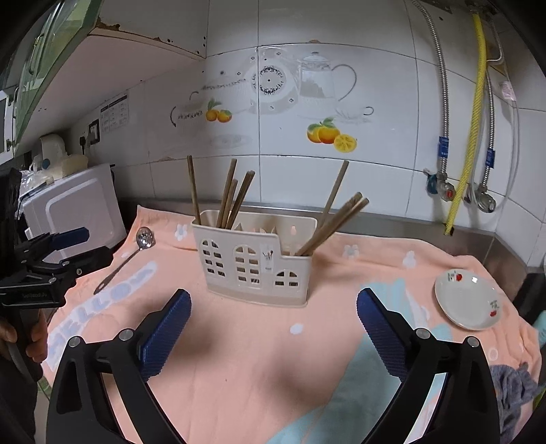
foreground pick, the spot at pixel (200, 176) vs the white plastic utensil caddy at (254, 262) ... white plastic utensil caddy at (254, 262)
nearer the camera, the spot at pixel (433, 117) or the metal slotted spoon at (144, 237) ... spot at pixel (433, 117)
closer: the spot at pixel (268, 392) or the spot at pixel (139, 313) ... spot at pixel (268, 392)
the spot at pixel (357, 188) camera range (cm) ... 40.4
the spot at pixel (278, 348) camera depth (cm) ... 27.5
